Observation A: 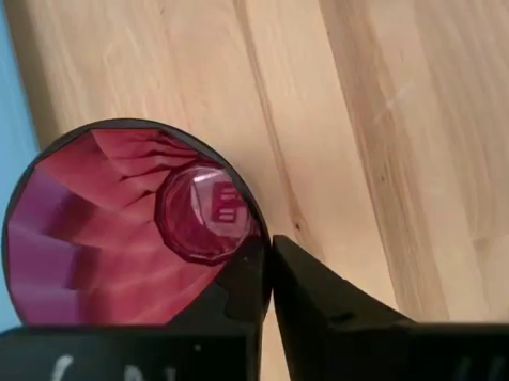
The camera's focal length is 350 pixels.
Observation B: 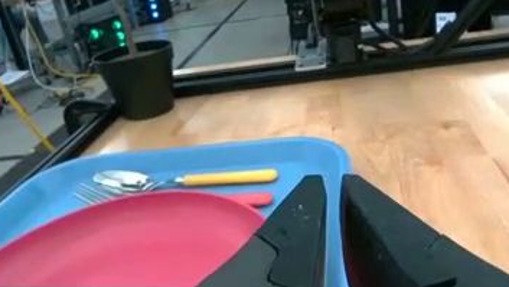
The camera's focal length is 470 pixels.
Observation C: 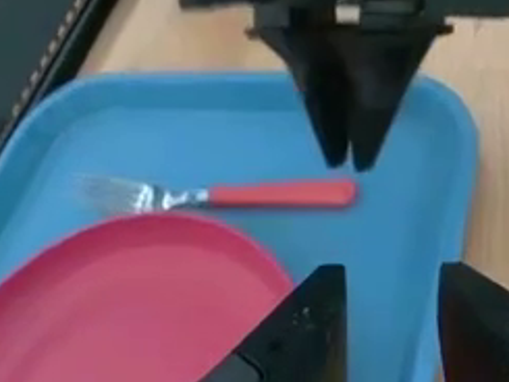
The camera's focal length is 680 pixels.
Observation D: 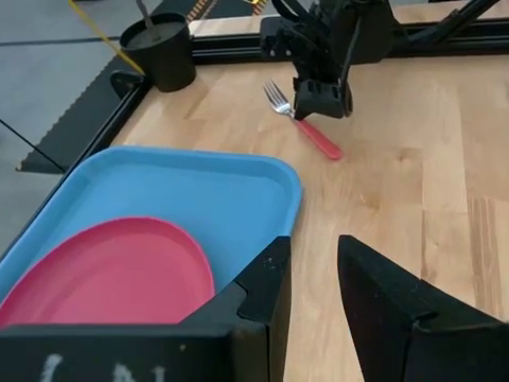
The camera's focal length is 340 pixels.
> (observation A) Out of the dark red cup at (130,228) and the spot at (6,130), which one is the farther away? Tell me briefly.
I'd go with the spot at (6,130).
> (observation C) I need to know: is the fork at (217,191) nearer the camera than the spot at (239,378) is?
no
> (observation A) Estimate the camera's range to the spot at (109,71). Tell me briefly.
It's about 226 mm away.
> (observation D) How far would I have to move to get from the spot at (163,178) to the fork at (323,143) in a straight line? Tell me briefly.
Straight line: 234 mm.
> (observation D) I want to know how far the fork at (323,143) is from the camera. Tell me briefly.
It's 464 mm away.
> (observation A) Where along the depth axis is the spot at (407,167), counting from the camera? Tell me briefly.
Roughly 202 mm.
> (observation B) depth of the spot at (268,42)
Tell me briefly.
The camera is 3887 mm from the spot at (268,42).
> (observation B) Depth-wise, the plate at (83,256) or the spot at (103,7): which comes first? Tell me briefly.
Closer: the plate at (83,256)
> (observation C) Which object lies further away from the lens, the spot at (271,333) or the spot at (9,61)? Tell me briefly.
That would be the spot at (9,61).
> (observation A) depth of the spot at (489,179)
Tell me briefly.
196 mm or so.
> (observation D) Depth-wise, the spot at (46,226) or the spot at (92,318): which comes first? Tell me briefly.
Going with the spot at (92,318).
